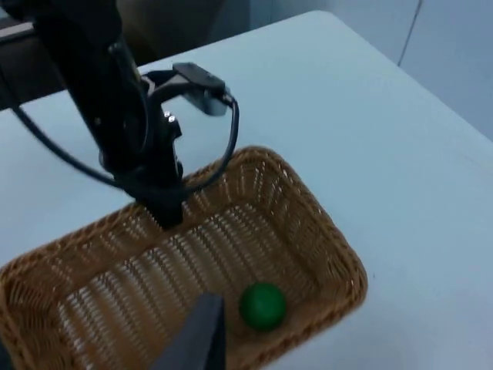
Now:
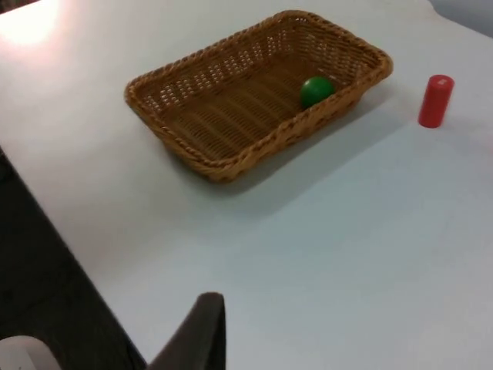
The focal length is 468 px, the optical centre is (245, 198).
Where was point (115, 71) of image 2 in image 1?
hidden
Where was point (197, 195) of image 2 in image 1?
out of view
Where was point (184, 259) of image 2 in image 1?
out of view
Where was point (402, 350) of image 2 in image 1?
out of view
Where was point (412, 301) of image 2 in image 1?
out of view
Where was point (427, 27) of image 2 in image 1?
out of view
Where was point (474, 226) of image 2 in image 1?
out of view
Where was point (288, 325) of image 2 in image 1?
out of view
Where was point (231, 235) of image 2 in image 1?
out of view
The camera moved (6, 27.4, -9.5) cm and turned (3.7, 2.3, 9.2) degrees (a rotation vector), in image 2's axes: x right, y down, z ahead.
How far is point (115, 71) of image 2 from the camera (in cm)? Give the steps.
Same point in image 1: hidden, so can't triangulate
Estimated depth ≈ 70.0 cm
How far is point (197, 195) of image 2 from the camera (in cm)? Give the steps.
Same point in image 1: out of view, so can't triangulate
Estimated depth ≈ 52.5 cm
